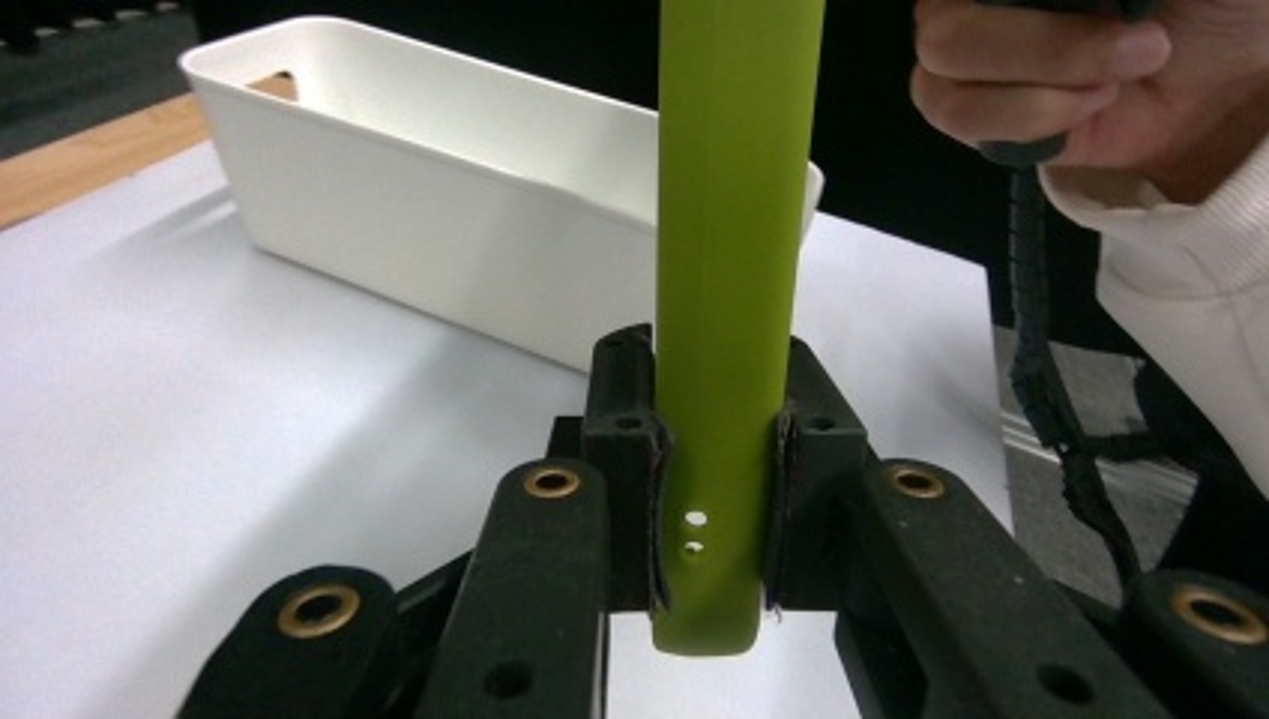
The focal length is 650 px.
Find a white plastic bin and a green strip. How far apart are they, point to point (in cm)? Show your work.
White plastic bin: at (447, 178), depth ~ 25.8 cm
Green strip: at (737, 43), depth ~ 6.6 cm
Gap across the image ~ 9.4 cm
Depth gap = 25.8 - 6.6 = 19.2 cm
Total distance = sqrt(gap across the image**2 + depth gap**2) = sqrt(9.4**2 + 19.2**2) = 21.4 cm
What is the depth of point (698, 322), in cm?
7.7
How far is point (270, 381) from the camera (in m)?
0.278
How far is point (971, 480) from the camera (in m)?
0.302
